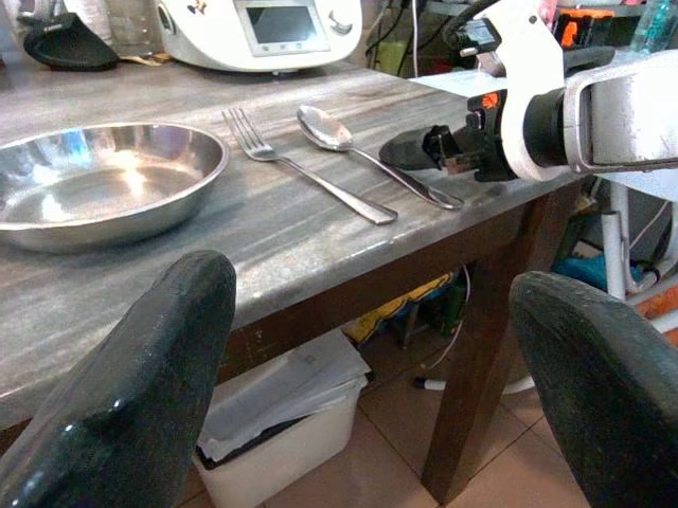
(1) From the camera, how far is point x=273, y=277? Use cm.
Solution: 22.7 centimeters.
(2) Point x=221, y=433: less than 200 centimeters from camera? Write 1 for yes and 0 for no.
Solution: 1
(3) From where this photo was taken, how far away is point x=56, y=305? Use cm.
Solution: 20.3 centimeters.
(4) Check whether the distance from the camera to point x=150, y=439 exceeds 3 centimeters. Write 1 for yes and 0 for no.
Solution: 1
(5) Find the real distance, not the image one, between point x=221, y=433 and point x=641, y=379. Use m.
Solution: 0.674 meters.
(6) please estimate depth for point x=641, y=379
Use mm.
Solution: 61 millimeters.
